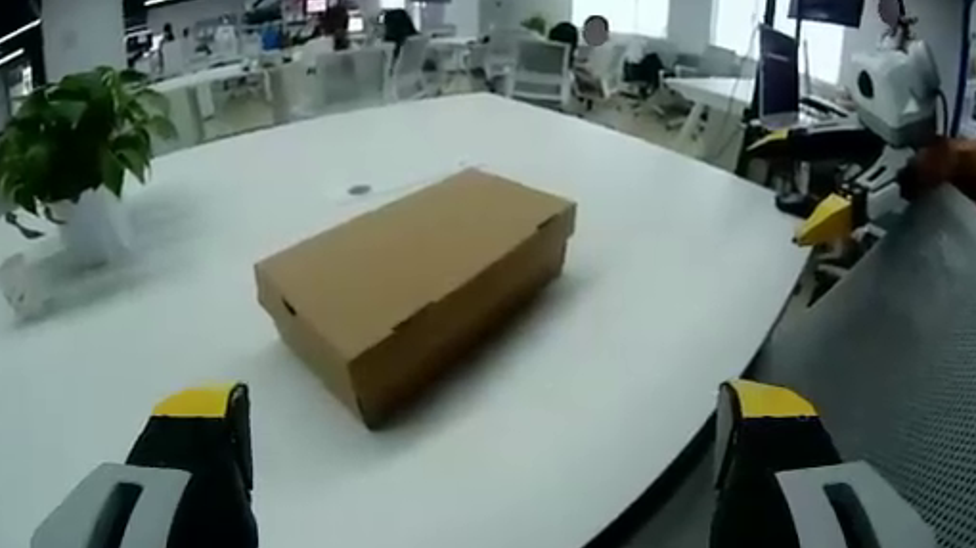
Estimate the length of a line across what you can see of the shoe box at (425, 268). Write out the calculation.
Real size ~ 16.0 cm
Opposite edges: (377, 210), (482, 335)
Apparent size = sqrt((482 - 377)**2 + (335 - 210)**2) = 163 px
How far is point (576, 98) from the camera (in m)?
3.687
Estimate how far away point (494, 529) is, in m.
0.211
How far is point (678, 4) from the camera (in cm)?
422.1
